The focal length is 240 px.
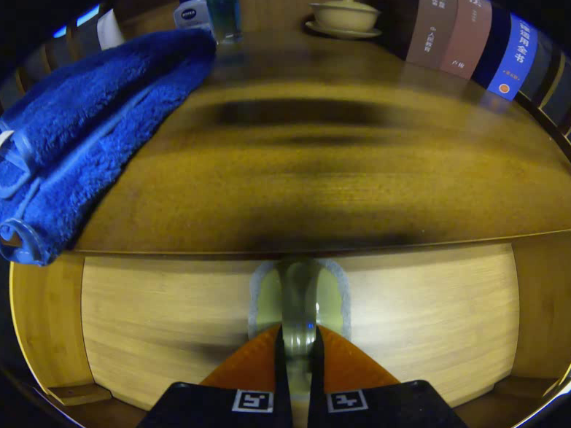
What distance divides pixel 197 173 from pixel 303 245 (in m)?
0.05

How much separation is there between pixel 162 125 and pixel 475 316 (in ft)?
0.98

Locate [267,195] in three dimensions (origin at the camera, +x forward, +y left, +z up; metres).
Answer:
(0.083, 0.006, 0.008)

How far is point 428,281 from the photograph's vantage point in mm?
170

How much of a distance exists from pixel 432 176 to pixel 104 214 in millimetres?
142

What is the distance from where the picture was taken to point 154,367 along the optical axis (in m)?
0.15

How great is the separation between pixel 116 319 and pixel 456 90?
382 mm

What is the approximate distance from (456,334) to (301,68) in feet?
0.92

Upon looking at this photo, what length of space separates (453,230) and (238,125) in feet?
0.34

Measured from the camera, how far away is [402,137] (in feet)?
0.31

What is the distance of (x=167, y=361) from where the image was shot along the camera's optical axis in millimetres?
151

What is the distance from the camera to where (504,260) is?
171 mm

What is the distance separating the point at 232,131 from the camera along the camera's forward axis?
0.10m

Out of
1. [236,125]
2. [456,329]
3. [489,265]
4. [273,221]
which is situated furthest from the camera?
[489,265]

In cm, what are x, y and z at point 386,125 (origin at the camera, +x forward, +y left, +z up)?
(10.0, -4.7, 5.0)

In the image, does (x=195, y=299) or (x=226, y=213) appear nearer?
(x=226, y=213)

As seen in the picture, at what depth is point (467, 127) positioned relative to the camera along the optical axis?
0.10 metres

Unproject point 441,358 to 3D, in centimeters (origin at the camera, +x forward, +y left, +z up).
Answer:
(14.0, -13.9, -14.6)

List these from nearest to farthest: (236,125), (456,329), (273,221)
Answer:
1. (273,221)
2. (236,125)
3. (456,329)

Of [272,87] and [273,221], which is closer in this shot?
[273,221]

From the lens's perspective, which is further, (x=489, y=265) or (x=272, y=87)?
(x=489, y=265)

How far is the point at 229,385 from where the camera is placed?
0.07 metres

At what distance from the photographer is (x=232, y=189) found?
0.279 ft
